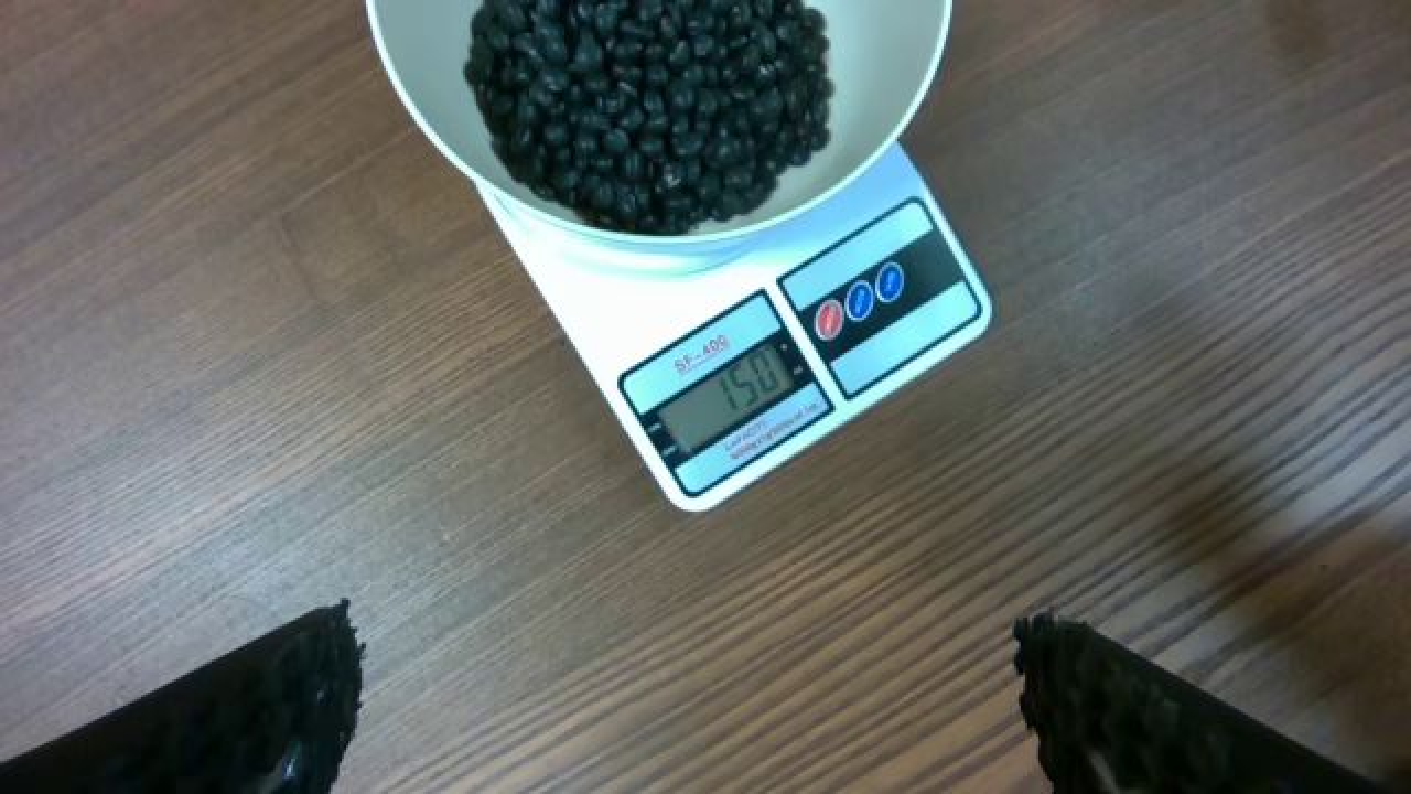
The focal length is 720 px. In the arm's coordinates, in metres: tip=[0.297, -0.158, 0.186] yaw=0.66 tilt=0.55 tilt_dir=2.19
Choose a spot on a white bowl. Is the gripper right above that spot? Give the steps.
White bowl: at (885, 31)
Spot straight below the gripper: (690, 527)
Error right in the image: about 0.062 m
Error up in the image: about 0.168 m
Image right, in the arm's axes = (cos(yaw), sin(yaw)) = (cos(0.66), sin(0.66)) = (0.790, 0.613)
Image up, in the arm's axes = (-sin(yaw), cos(yaw)) = (-0.613, 0.790)
Move = error right * image right + error up * image up = 0.062 * (0.790, 0.613) + 0.168 * (-0.613, 0.790) = (-0.054, 0.171) m
Target = tip + move = (0.297, -0.158) + (-0.054, 0.171) = (0.243, 0.013) m
Distance to move = sqrt((-0.054)^2 + 0.171^2) = 0.179 m
Lined up (within 0.02 m)? 0.179 >= 0.02, so no
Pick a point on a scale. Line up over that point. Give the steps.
Scale: at (746, 351)
Spot straight below the gripper: (690, 527)
Error right in the image: about 0.021 m
Error up in the image: about 0.069 m
Image right, in the arm's axes = (cos(yaw), sin(yaw)) = (cos(0.66), sin(0.66)) = (0.790, 0.613)
Image up, in the arm's axes = (-sin(yaw), cos(yaw)) = (-0.613, 0.790)
Move = error right * image right + error up * image up = 0.021 * (0.790, 0.613) + 0.069 * (-0.613, 0.790) = (-0.026, 0.067) m
Target = tip + move = (0.297, -0.158) + (-0.026, 0.067) = (0.271, -0.091) m
Distance to move = sqrt((-0.026)^2 + 0.067^2) = 0.072 m
Lined up already (within 0.02 m)? 0.072 >= 0.02, so no
